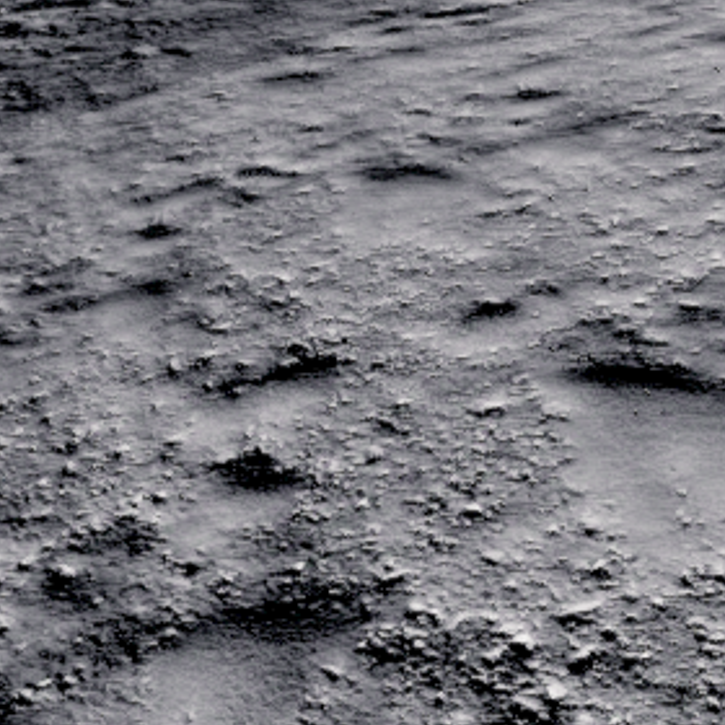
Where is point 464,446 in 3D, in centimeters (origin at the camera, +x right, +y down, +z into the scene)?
(59, 51, 469)

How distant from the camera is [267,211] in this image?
26.8ft

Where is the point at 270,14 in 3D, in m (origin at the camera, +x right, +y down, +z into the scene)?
(-1.43, -5.50, 14.48)

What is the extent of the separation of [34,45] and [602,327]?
13.9 meters

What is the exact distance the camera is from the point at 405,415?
506 cm

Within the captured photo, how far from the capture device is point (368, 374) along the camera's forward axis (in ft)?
18.1

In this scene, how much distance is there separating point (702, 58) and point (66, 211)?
687 cm

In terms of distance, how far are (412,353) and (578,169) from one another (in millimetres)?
2767

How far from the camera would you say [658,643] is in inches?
131

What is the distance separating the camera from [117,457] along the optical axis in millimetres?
5466

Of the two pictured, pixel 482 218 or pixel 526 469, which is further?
pixel 482 218

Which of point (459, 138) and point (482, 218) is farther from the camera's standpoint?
point (459, 138)

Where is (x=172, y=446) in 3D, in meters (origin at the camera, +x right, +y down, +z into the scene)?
(-1.21, 0.58, 5.41)

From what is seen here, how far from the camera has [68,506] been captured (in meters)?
5.17

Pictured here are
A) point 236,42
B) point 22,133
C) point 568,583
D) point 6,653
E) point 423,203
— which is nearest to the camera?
point 568,583

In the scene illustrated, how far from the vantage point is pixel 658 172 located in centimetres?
689

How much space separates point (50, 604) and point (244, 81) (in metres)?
9.00

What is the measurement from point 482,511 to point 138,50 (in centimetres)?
1229

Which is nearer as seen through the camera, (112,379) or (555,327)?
(555,327)

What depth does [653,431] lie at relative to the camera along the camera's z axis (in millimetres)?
4403

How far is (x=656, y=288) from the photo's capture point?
5.52 meters

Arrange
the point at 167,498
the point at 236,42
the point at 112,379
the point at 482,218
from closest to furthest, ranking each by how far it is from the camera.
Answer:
the point at 167,498 < the point at 112,379 < the point at 482,218 < the point at 236,42

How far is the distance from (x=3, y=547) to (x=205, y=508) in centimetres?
127
